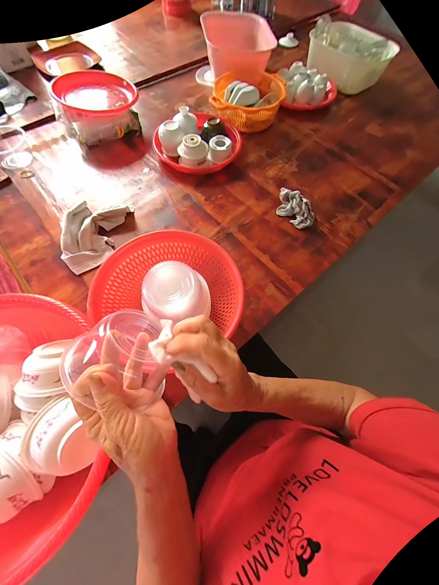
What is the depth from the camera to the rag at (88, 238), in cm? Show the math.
Edges: (83, 201), (83, 273)
True size across the view ≈ 16.5 cm
Size in the image = 273 − 201 = 72 px
Focal length ≈ 220 px
Depth = focal length × true size / size in the image = 220 × 16.5 / 72 = 50.4 cm
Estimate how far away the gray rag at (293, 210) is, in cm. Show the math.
Edges: (297, 190), (297, 229)
True size across the view ≈ 9.8 cm
Size in the image = 229 − 190 = 39 px
Depth = focal length × true size / size in the image = 220 × 9.8 / 39 = 55.3 cm
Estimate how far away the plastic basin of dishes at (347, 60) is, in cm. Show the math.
Edges: (313, 28), (380, 77)
True size across the view ≈ 28.3 cm
Size in the image = √((380 − 313)² + (77 − 28)²) = 83 px
Depth = focal length × true size / size in the image = 220 × 28.3 / 83 = 75.0 cm
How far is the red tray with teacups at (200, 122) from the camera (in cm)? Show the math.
Edges: (152, 143), (242, 143)
True size across the view ≈ 25.4 cm
Size in the image = 242 − 152 = 90 px
Depth = focal length × true size / size in the image = 220 × 25.4 / 90 = 62.1 cm
